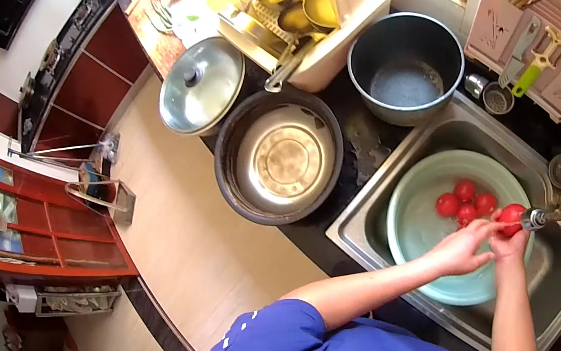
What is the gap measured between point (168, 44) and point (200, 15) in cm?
20.7

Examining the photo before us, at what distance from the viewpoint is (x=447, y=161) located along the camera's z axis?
658 mm

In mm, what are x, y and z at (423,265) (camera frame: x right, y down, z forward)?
(188, 130, 356)

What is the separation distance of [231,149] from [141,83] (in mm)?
1815

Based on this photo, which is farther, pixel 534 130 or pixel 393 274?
pixel 534 130

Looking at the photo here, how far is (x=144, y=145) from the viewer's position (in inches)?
81.87

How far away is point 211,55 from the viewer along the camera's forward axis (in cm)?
70.5

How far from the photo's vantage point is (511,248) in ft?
1.30

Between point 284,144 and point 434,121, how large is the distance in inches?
13.82

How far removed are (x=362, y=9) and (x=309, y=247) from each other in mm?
614

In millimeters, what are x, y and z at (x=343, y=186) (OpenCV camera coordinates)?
(138, 24, 636)

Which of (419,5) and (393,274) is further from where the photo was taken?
(419,5)

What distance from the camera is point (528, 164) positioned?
491 mm

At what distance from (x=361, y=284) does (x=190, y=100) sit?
0.66 meters

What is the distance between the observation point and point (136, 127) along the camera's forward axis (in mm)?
2176

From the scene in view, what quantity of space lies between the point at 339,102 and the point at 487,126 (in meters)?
0.36

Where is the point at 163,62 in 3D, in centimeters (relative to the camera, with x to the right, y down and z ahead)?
(-43.5, -35.8, 90.8)

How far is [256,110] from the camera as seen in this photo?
0.66 m

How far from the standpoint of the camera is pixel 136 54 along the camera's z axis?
5.937ft

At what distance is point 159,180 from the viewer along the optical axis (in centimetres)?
199.4
